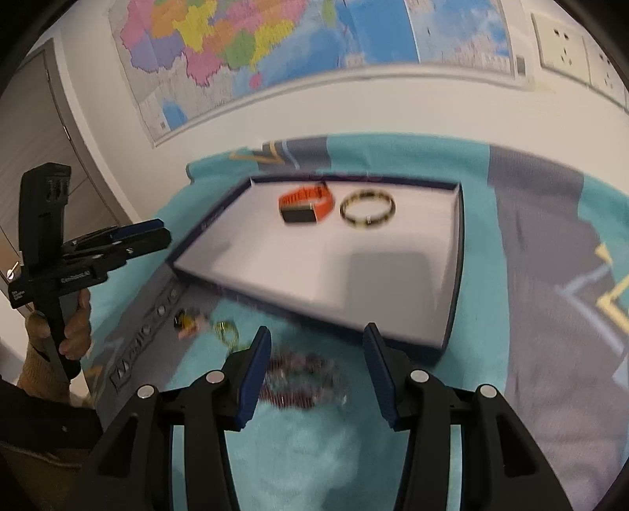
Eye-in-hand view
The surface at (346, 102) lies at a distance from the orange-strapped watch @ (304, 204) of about 20.3 cm.
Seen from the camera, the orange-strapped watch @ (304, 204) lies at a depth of 25.2 cm.
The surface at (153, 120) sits 49.0 cm from the camera.
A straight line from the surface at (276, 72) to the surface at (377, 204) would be 29.1 cm long.
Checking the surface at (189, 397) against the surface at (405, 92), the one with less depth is the surface at (189, 397).
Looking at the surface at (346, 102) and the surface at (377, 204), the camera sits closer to the surface at (377, 204).
